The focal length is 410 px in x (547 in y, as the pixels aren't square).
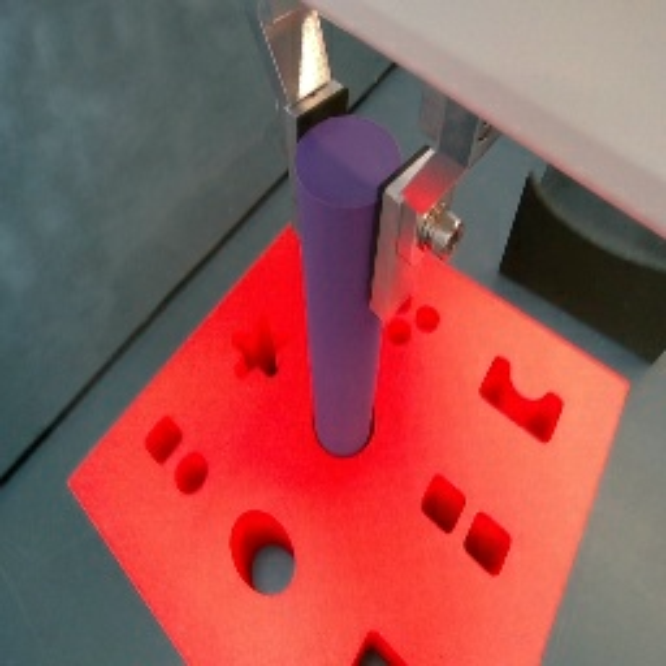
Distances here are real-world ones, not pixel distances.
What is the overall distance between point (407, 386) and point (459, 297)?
63 millimetres

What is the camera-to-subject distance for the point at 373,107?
1.502 feet

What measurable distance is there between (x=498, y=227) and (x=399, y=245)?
0.291 m

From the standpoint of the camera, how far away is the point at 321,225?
0.117m

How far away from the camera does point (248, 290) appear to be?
0.283 m

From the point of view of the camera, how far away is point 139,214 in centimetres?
33.1

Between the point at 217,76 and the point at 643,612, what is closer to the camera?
the point at 643,612

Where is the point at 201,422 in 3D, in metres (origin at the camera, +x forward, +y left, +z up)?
(0.239, 0.072, -0.038)

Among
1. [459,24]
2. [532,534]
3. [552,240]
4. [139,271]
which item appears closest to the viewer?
[459,24]

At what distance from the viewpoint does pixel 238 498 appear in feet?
0.714

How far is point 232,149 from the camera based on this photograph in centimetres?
37.5

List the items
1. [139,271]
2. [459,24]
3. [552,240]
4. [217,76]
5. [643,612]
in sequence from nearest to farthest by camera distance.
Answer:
[459,24] < [643,612] < [552,240] < [139,271] < [217,76]

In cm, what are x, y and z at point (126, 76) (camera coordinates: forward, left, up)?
(32.6, 16.1, 15.7)

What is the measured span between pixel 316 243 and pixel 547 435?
0.609 ft

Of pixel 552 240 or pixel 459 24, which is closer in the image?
pixel 459 24

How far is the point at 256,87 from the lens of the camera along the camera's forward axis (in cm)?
38.7

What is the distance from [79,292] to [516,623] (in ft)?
1.066

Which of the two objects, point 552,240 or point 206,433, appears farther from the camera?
point 552,240

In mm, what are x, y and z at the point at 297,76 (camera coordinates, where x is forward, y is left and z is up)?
(123, 8, 59)

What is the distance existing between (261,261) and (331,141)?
0.177m

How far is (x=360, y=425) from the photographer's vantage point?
0.662 feet

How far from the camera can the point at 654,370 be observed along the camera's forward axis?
0.955 feet

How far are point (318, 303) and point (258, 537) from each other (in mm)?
140
